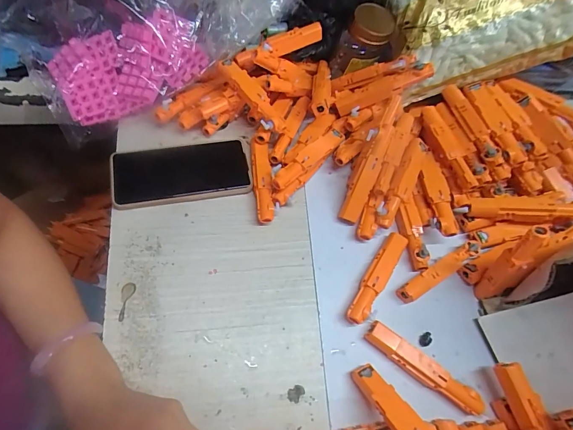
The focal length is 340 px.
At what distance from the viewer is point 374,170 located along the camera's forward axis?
0.413 m

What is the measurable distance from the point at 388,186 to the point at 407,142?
0.069 meters

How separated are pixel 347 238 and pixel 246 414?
221mm

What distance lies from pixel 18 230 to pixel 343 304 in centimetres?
33.8

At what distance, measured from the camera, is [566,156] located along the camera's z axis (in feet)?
1.499

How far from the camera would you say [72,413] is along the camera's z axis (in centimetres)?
23.8

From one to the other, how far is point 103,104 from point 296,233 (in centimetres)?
29.1

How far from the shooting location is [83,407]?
242mm

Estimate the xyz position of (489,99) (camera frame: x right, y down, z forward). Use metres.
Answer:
(0.258, -0.148, 0.462)

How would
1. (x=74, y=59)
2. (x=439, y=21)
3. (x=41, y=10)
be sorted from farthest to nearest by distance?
1. (x=439, y=21)
2. (x=74, y=59)
3. (x=41, y=10)

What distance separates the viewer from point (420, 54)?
0.450 m

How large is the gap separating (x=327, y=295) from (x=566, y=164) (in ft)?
1.143

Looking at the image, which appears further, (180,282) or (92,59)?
(92,59)

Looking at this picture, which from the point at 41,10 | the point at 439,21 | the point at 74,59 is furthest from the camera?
the point at 439,21

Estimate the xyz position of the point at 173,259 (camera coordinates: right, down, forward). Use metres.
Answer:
(-0.127, 0.050, 0.364)

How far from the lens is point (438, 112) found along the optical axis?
1.493ft

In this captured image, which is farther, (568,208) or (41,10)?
(568,208)

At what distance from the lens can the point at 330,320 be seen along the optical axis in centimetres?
37.2

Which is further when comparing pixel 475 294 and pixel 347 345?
pixel 475 294

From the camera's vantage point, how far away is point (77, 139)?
1.362 ft

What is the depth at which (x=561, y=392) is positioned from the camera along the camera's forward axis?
1.145 ft

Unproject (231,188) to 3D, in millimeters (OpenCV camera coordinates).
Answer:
(-67, -31, 404)

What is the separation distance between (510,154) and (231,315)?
0.377 m
